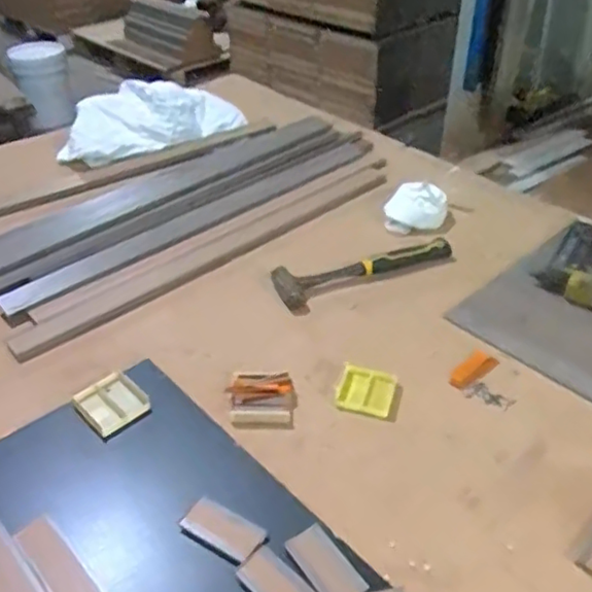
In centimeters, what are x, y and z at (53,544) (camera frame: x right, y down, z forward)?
(-22.6, 23.1, 59.9)

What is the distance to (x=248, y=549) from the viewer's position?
1.982 feet

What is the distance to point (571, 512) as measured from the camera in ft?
2.11

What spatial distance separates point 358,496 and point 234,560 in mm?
141

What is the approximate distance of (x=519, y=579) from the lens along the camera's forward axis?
592 millimetres

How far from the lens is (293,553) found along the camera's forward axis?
60.3 cm

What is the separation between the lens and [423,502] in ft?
2.15

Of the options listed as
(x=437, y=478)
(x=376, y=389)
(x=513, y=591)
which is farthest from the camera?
(x=376, y=389)

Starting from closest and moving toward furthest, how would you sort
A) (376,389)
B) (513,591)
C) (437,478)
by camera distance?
(513,591)
(437,478)
(376,389)

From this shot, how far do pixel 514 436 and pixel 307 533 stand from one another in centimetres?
26.4

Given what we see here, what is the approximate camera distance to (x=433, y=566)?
0.60 metres

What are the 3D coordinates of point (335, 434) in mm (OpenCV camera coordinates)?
(43, 154, 719)

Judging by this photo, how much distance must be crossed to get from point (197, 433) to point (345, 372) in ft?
0.64

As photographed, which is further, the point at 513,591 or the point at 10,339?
the point at 10,339

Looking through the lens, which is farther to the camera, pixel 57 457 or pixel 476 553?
pixel 57 457

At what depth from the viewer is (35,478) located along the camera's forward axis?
2.226 ft

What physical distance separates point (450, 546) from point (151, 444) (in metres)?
0.32

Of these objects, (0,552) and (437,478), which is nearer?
(0,552)

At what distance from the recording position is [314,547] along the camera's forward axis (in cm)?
60.6

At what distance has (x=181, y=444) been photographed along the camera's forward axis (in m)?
0.68

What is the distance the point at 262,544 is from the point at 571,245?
610mm

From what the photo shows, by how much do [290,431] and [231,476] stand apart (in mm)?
96

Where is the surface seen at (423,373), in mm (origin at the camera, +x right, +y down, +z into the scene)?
(153, 93, 785)
